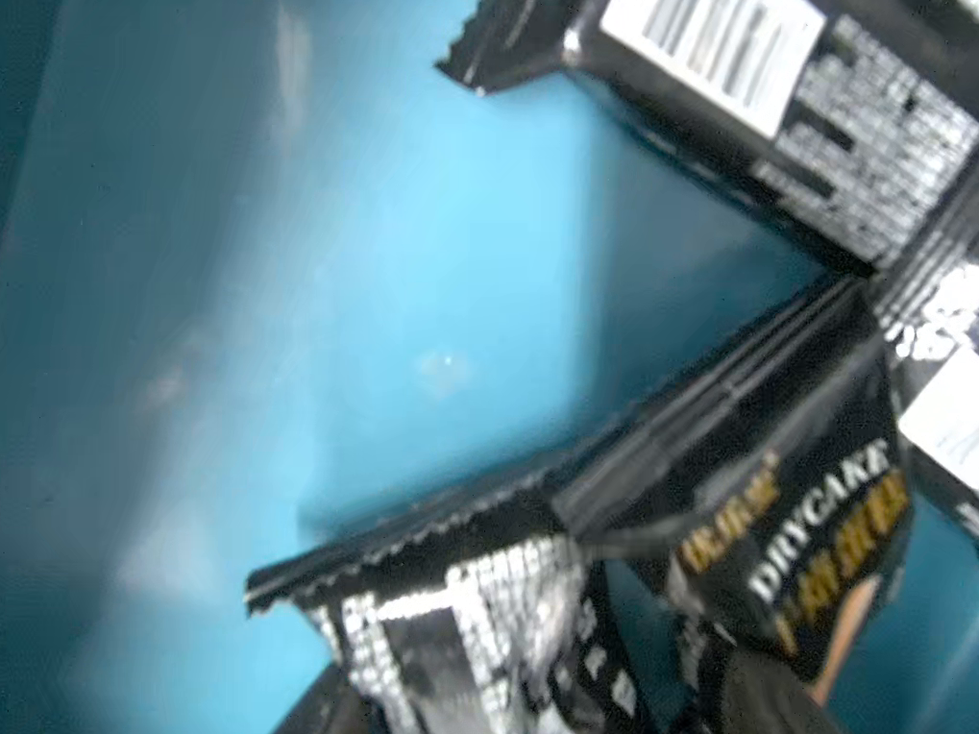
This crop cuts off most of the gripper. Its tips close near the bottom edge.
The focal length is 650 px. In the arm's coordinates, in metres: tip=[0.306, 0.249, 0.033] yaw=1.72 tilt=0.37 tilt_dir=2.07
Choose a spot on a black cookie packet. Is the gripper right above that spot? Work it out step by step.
Black cookie packet: pixel (504, 718)
Where the gripper would land: (538, 700)
Error right in the picture ≈ -0.006 m
Error up in the picture ≈ 0.004 m
Picture right, in the arm's axes = (cos(yaw), sin(yaw)) = (cos(1.72), sin(1.72)) = (-0.149, 0.989)
Picture up, in the arm's axes = (-sin(yaw), cos(yaw)) = (-0.989, -0.149)
Move = error right · picture right + error up · picture up = -0.006 · (-0.149, 0.989) + 0.004 · (-0.989, -0.149) = (-0.003, -0.007) m
Target = tip + move = (0.306, 0.249) + (-0.003, -0.007) = (0.303, 0.242) m
Distance to move = √((-0.003)² + (-0.007)²) = 0.008 m
Lined up (within 0.02 m)? 0.008 < 0.02, so yes
